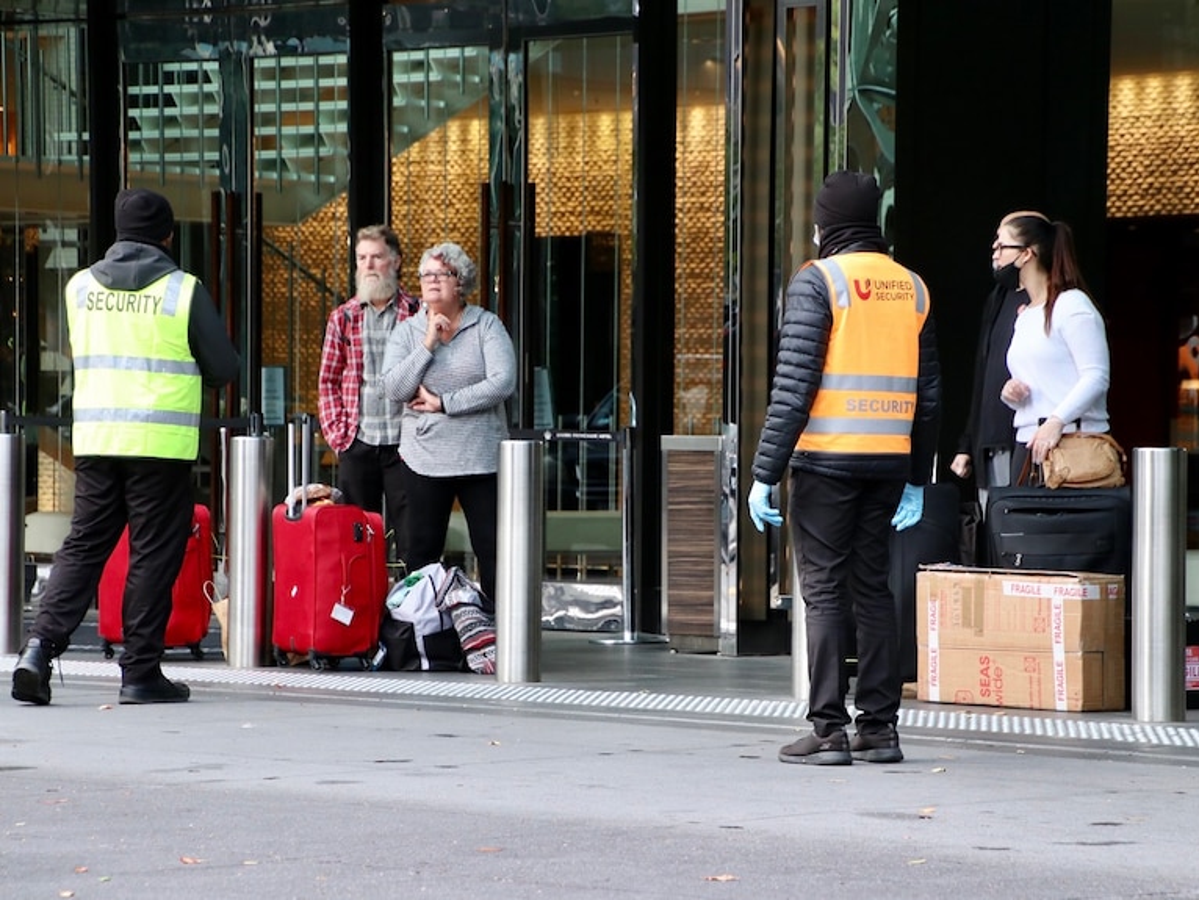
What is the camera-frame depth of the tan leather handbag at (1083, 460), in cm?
1624.7
